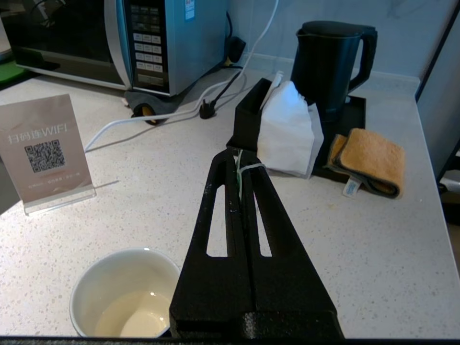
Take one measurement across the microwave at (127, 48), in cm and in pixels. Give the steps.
Real span ≈ 55.3 cm
Opposite edges: (11, 48), (224, 48)
Span in pixels = 224 - 11 = 213 px
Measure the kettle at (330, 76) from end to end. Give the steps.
Real span ≈ 19.6 cm
Opposite edges: (325, 121), (338, 22)
Span in pixels = √((338 - 325)² + (121 - 22)²) = 100 px
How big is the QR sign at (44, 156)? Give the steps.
Real span ≈ 4.0 cm
Opposite edges: (41, 142), (48, 169)
Span in pixels = √((48 - 41)² + (169 - 142)²) = 28 px
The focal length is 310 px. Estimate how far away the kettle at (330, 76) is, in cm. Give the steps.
Depth = focal length · real span / span in pixels = 310 · 19.6 / 100 = 60.8 cm
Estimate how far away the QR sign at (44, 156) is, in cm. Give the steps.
Depth = focal length · real span / span in pixels = 310 · 4.0 / 28 = 44.3 cm
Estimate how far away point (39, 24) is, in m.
0.715
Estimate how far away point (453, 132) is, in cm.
83.8
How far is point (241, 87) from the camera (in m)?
0.815
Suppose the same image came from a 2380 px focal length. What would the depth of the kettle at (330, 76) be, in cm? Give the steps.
Depth = focal length · real span / span in pixels = 2380 · 19.6 / 100 = 466.5 cm
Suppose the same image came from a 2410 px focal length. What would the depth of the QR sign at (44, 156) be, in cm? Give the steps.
Depth = focal length · real span / span in pixels = 2410 · 4.0 / 28 = 344.3 cm
